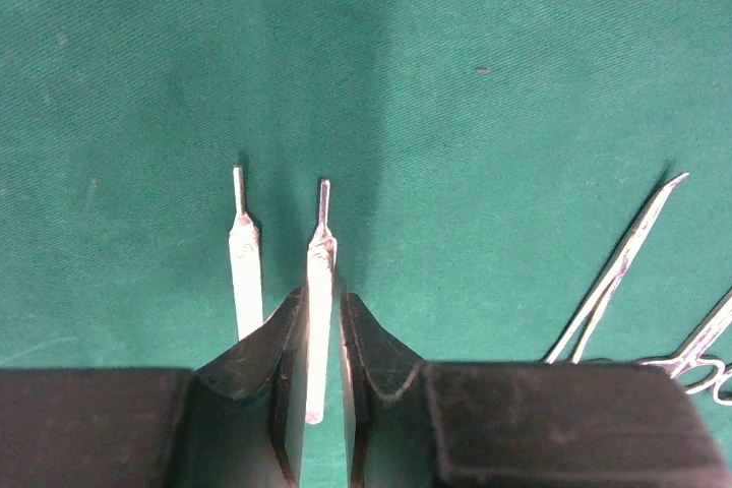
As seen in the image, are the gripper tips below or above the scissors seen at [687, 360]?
above
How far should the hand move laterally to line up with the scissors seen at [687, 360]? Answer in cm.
right: 16.6 cm
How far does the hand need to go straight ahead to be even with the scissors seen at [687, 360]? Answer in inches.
roughly 0.2 in
